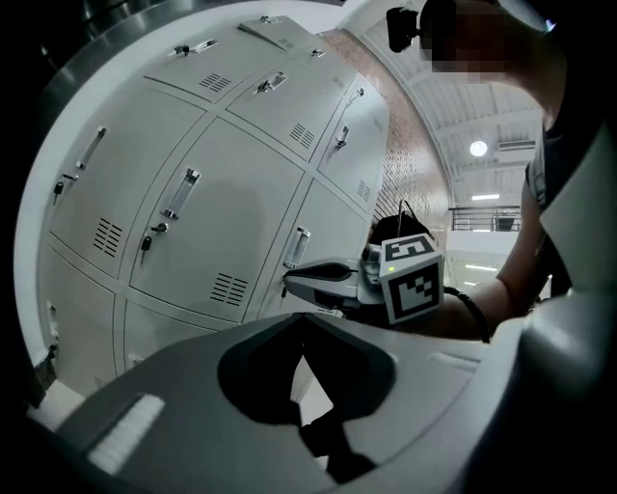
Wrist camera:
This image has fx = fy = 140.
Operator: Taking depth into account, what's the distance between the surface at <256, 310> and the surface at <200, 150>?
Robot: about 38 cm
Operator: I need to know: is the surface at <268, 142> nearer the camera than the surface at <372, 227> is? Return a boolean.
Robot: true
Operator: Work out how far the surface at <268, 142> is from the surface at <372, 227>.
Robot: about 114 cm
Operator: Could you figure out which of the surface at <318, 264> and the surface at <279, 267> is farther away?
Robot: the surface at <279, 267>
